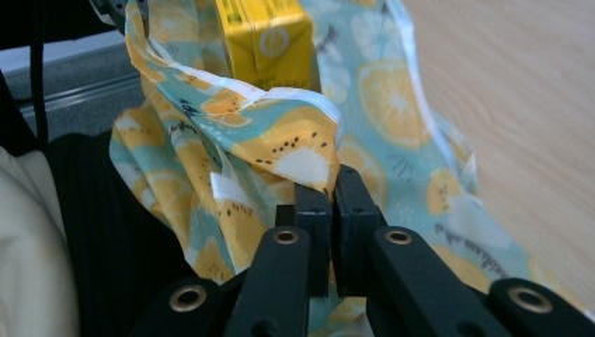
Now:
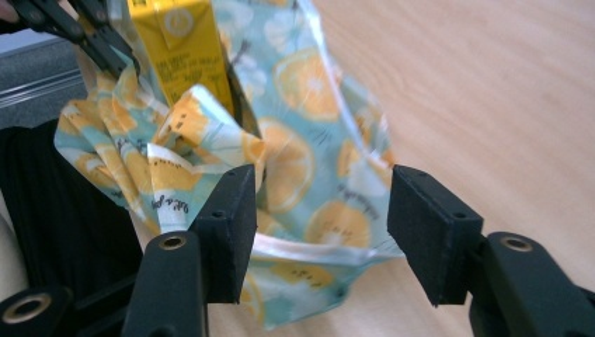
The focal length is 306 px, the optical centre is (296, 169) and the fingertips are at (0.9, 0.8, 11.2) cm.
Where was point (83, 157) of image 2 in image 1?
[140, 182]
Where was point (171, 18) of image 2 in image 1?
[267, 38]
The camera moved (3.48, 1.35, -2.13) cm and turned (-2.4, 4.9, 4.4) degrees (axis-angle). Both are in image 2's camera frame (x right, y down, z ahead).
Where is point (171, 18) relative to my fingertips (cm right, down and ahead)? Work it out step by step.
In image 1: (267, 38)
Lens distortion: small
With the camera's turn undone = (267, 38) rotated by (2.4, -4.9, -4.4) degrees = (229, 24)
Shift in x = 229 − 171 = 58 px
Pixels from centre = 229 − 296 = -67 px
Depth = (focal length × move right − pixels from centre × move ahead) ÷ shift = (306 × 3.48 − (-67) × (-2.13)) ÷ 58 = (1064.88 − 142.71) ÷ 58 = 922.17 ÷ 58 = 15.9 cm
Right of the camera = (x − centre x) × depth ÷ focal length = (171 − 296) × 15.9 ÷ 306 = -6.5 cm
Down from the camera = (y − centre y) × depth ÷ focal length = (18 − 169) × 15.9 ÷ 306 = -7.8 cm
From the fingertips = (right, down, depth) − fingertips = (-6.5, -7.8, 15.9) − (0.9, 0.8, 11.2) = (-7.4, -8.6, 4.7) cm
Between the fingers? no
